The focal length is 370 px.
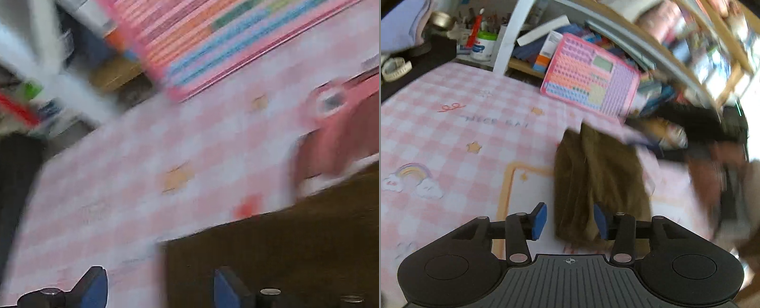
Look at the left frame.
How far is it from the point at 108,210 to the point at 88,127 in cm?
22.5

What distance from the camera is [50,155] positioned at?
25.93 inches

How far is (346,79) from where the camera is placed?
29.8 centimetres

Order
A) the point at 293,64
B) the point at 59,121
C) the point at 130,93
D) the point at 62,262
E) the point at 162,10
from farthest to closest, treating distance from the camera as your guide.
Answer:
the point at 59,121, the point at 130,93, the point at 62,262, the point at 162,10, the point at 293,64

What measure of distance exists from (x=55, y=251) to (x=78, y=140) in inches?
8.33

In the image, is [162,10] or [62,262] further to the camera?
[62,262]

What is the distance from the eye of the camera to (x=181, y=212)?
0.351m

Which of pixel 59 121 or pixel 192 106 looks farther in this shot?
pixel 59 121

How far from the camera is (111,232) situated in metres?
0.407

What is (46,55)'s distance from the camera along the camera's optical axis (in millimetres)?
444

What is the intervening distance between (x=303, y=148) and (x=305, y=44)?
12.2 centimetres

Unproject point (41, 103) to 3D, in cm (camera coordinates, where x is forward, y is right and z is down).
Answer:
(61.8, -25.4, -9.1)

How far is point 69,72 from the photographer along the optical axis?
0.509 meters

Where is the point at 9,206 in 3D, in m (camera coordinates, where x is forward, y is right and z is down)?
(0.580, -0.301, 0.086)

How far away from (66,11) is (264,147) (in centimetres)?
30.0

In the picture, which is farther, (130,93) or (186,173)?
(130,93)

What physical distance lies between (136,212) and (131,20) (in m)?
0.215

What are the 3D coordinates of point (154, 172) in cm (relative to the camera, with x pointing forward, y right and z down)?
(41.1, -3.7, 2.0)

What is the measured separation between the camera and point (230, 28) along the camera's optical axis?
1.257ft

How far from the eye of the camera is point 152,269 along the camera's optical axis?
33.5 cm

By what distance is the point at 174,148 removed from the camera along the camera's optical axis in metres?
0.410

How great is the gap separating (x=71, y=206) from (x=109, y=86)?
17.8 centimetres

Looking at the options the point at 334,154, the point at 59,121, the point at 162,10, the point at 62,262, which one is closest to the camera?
the point at 334,154
